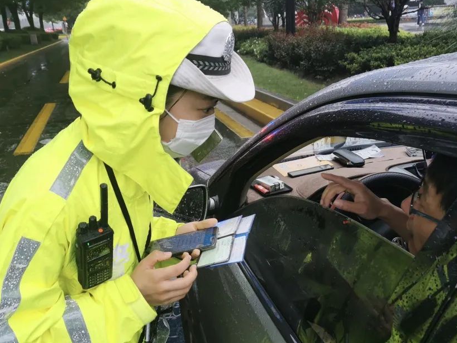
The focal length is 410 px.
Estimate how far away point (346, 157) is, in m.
2.395
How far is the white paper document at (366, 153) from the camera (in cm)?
257.0
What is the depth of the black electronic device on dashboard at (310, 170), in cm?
229.3
